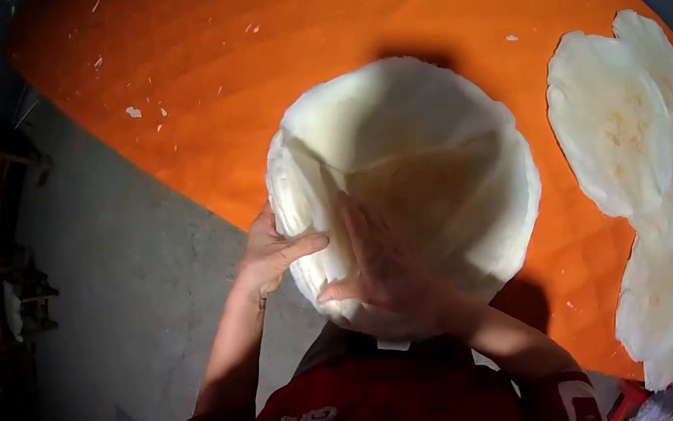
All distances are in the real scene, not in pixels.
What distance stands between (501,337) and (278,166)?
0.320m

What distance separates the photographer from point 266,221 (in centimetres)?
33.4

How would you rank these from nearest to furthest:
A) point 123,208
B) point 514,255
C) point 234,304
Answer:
point 234,304 < point 514,255 < point 123,208

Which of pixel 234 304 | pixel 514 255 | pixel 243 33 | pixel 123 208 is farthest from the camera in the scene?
pixel 123 208

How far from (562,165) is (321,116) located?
395 millimetres

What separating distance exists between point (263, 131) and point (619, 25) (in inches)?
32.97

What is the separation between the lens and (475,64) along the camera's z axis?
1.335 ft

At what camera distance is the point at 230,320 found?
29.9 cm

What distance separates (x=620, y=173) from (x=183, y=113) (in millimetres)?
814

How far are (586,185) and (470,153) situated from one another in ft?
0.828

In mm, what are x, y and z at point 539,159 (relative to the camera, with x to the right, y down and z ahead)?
(324, -80, 401)

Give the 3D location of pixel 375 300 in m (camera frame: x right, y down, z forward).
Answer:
(0.037, 0.088, 0.286)

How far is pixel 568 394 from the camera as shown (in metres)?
0.185

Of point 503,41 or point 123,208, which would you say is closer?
point 503,41

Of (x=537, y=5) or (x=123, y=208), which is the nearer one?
(x=537, y=5)

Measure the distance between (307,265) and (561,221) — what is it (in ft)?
1.332

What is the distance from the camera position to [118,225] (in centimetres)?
141.2

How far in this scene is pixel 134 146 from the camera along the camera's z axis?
477 millimetres

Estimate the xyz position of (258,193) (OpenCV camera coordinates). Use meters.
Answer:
(-0.113, -0.024, 0.430)

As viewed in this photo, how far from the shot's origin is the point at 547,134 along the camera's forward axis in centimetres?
39.6

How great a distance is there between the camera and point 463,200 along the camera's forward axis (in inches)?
14.67

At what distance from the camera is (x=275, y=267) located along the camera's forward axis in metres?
0.305

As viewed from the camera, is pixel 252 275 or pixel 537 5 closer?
pixel 252 275
